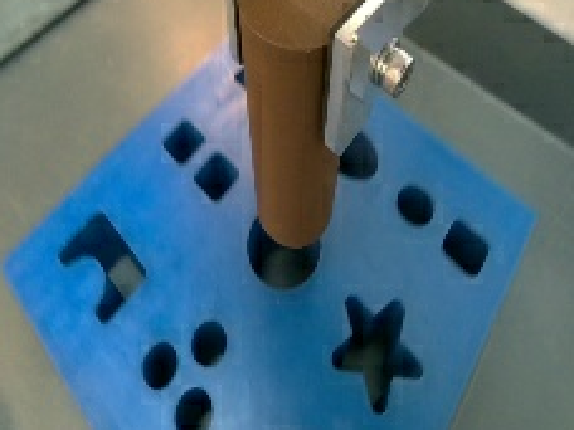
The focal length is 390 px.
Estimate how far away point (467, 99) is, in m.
0.336
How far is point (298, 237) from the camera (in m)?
0.176
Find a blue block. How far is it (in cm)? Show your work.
Pixel: (142, 290)
Edge pixels: (58, 209), (467, 380)
Span in pixels = sqrt((467 - 58)**2 + (380 - 209)**2) = 443 px
Actual span ~ 24.2 cm
Depth = focal length * actual span / span in pixels = 390 * 24.2 / 443 = 21.3 cm
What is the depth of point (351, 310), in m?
0.221
